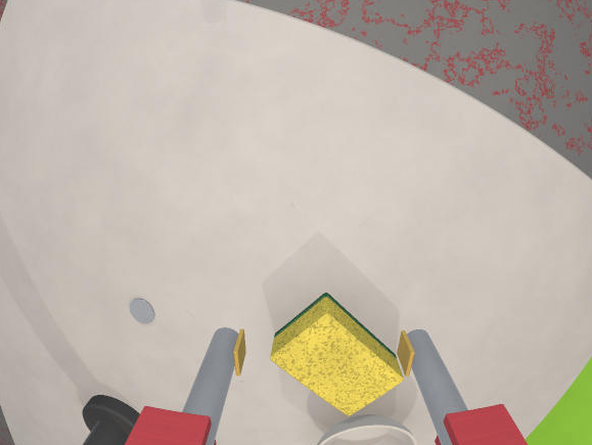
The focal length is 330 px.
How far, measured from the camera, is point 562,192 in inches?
8.57

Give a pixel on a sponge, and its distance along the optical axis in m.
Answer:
(335, 356), 0.226 m

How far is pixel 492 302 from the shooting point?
24.6 centimetres

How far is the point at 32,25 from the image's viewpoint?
0.20m

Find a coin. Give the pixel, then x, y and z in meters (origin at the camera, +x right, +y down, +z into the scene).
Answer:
(141,310), at (-0.135, 0.077, 0.264)

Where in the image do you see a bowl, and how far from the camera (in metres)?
(366, 442), 0.292 metres

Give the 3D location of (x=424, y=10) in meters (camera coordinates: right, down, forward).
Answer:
(0.457, -0.755, 0.963)

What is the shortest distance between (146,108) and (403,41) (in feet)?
3.50

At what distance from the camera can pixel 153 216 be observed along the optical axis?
0.24 metres

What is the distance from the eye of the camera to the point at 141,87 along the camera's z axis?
0.710 ft

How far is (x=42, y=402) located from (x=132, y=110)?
1.394ft

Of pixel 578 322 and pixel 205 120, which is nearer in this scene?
pixel 205 120

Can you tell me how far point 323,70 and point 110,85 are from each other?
162 millimetres

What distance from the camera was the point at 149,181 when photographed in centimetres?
23.5

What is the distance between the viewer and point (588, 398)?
358 millimetres

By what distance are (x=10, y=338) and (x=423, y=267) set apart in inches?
18.85

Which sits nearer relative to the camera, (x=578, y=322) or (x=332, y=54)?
(x=332, y=54)

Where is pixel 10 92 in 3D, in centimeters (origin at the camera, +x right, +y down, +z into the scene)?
(-27.3, -12.2, 21.9)

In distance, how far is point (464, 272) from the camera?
0.24 meters
